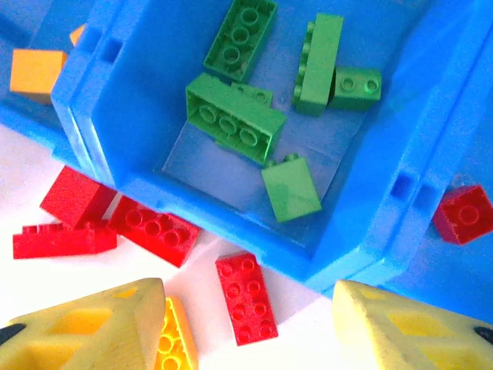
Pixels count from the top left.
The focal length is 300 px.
Going 5 cm along the direction the fingers point: short of the red lego at (239, 270) still?
(A) No (B) Yes
B
Which vertical adjustment, up or down in the camera picture, aims the jaws straight at the green brick at (320, 44)?
(A) down (B) up
B
How much left-right adjustment before the fingers are lined up with the green brick at (320, 44)?
(A) left by 4.9 cm (B) right by 4.9 cm
B
